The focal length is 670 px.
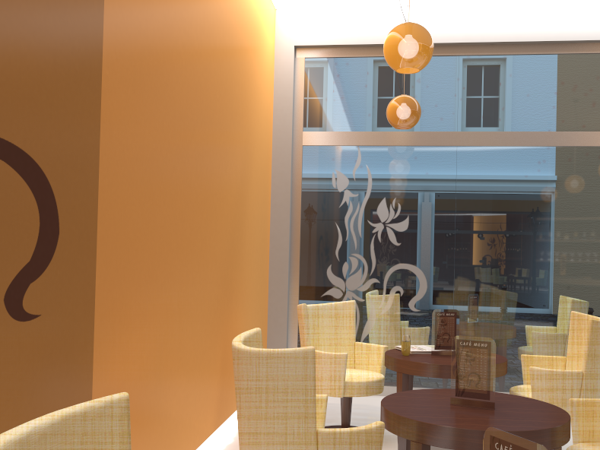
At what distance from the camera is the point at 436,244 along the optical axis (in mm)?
6675

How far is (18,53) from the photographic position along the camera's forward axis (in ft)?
7.34

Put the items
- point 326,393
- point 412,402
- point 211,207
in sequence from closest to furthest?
point 412,402, point 211,207, point 326,393

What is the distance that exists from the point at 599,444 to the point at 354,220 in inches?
147

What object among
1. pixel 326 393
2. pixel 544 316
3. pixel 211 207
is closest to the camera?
pixel 211 207

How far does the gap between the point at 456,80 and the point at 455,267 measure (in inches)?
72.6

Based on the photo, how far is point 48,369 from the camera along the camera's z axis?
245 centimetres

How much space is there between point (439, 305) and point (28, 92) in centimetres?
507

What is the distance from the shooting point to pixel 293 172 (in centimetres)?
690

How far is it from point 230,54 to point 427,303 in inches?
124

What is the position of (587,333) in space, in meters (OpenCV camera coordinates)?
(1.87, 0.71, 4.37)

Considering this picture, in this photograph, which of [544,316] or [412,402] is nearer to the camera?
[412,402]

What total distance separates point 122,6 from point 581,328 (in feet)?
12.6

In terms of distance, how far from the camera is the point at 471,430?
2.78 m

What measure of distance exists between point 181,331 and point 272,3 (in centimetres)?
396

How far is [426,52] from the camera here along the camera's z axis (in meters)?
3.95

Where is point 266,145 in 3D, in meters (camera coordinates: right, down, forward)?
(-0.32, -0.77, 6.56)

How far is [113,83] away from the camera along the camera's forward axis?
9.82 feet

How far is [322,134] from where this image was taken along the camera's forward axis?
22.6 ft

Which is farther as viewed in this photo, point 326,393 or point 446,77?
point 446,77

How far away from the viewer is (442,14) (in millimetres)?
6688

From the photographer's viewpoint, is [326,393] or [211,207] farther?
[326,393]

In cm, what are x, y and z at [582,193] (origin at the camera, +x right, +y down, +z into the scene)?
(272, -30, 651)
